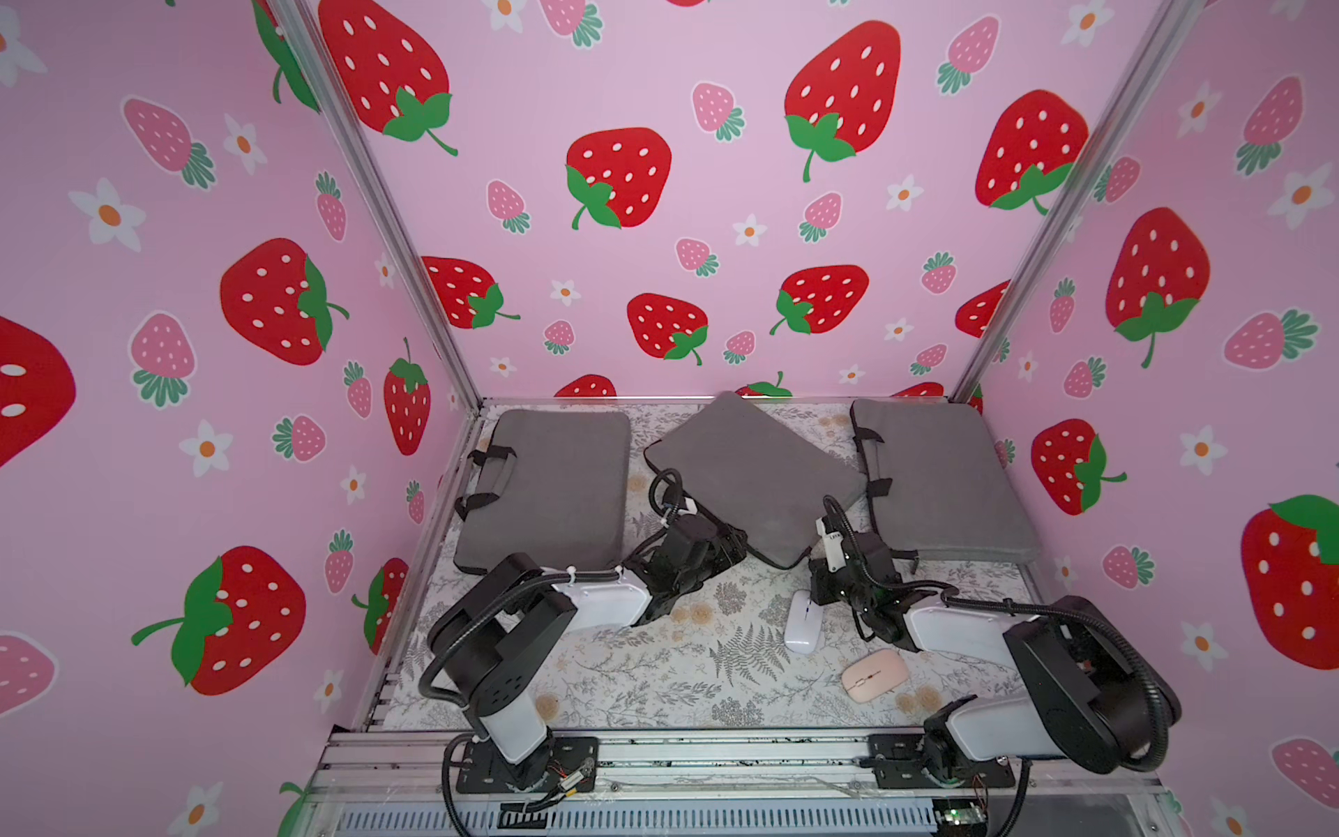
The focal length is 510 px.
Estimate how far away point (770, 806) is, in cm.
72.3
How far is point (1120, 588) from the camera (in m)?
0.80
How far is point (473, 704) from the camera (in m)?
0.45
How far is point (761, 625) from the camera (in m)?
0.89
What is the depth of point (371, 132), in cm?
81.3
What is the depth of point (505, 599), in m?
0.44
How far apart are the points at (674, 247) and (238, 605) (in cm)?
86.0
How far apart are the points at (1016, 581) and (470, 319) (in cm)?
121.2
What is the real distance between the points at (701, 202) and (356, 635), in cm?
95.2
